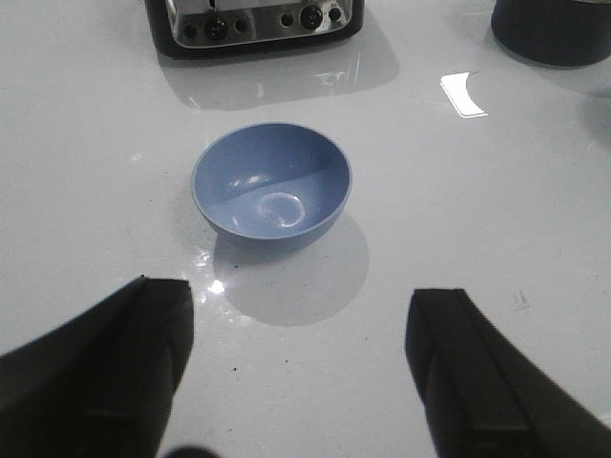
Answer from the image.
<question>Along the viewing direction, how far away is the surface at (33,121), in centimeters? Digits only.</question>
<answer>52.4</answer>
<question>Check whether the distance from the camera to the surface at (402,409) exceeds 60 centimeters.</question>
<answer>no</answer>
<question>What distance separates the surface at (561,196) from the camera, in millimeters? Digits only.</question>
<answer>447</answer>
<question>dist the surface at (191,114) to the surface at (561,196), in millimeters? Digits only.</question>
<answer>390</answer>
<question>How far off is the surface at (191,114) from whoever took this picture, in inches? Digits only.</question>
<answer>20.9</answer>
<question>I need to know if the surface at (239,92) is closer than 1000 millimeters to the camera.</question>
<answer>yes</answer>
